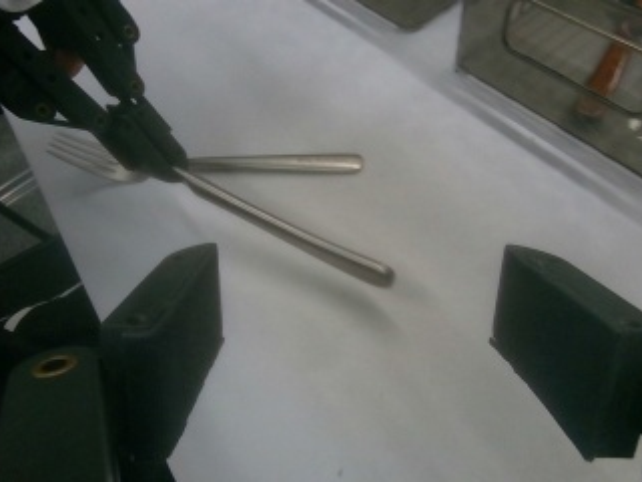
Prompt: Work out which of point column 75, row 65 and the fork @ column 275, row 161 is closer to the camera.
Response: Point column 75, row 65 sits closer.

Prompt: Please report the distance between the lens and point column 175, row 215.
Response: It's roughly 25.5 cm from the lens.

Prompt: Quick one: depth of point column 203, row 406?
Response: It's roughly 19.8 cm from the lens.

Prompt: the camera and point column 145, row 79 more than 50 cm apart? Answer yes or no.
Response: no

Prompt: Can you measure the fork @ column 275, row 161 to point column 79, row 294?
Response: About 16.8 cm.

